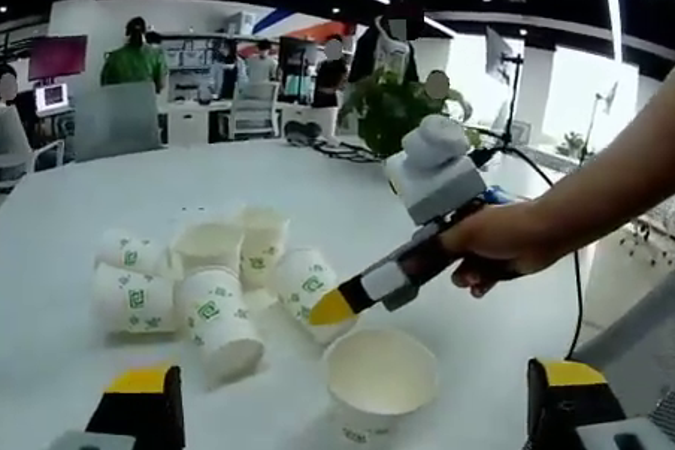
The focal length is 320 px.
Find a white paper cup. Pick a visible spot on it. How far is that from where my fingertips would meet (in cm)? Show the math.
Where the fingertips would meet: pixel (346, 340), depth ≈ 12.4 cm
White paper cup: pixel (303, 278), depth ≈ 29.9 cm
Ahead = object depth - fingertip depth = 29.9 - 12.4 = 17.5 cm
Right of the fingertips ≈ -4.5 cm
Down from the fingertips ≈ 0.7 cm
Distance = √(ahead² + right² + down²) = √(17.5² + (-4.5)² + 0.7²) = 18.1 cm
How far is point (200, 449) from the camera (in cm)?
16.8
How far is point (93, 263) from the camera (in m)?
0.335
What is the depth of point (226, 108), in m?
2.786
